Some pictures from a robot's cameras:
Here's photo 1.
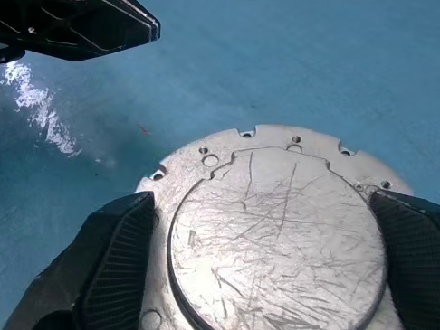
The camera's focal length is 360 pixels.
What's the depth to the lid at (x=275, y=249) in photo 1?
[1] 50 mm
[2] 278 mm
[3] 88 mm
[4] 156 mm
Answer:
3
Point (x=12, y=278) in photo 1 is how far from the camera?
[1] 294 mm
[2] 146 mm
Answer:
2
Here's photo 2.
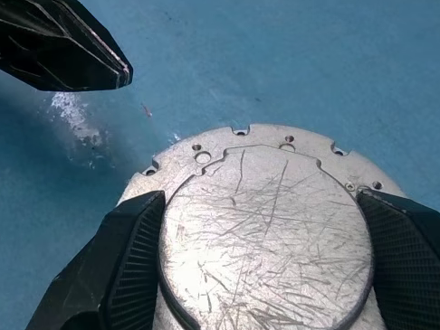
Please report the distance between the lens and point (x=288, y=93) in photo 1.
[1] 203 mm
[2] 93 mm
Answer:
1
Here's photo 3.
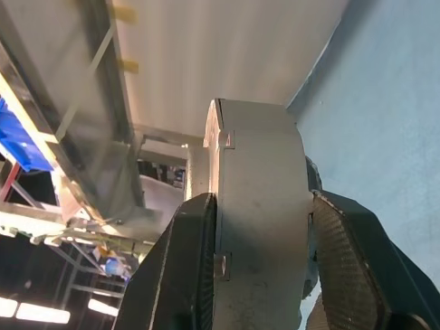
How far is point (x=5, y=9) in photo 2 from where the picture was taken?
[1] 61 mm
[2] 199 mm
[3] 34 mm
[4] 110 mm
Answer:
4
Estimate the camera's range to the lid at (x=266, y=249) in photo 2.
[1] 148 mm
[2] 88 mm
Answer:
2
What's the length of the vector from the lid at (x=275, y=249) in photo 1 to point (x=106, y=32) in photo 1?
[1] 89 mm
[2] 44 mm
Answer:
1
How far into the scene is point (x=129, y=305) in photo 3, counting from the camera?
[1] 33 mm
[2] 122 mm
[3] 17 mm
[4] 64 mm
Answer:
4
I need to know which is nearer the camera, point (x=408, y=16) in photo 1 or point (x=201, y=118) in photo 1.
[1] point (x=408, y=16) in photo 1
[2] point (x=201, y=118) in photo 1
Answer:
2
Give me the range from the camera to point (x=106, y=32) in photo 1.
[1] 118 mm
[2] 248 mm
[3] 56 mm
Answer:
1
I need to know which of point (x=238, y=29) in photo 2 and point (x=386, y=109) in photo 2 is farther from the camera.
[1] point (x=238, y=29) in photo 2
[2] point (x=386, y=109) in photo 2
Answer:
1
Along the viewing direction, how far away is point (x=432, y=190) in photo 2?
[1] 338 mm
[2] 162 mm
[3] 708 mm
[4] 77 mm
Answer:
2
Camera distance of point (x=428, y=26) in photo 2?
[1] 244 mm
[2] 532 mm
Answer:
1
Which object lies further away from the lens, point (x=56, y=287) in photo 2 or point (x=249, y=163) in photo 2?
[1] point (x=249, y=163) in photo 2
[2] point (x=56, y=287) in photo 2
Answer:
1
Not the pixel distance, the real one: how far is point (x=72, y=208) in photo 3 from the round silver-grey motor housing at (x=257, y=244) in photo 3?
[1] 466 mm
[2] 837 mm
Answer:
2
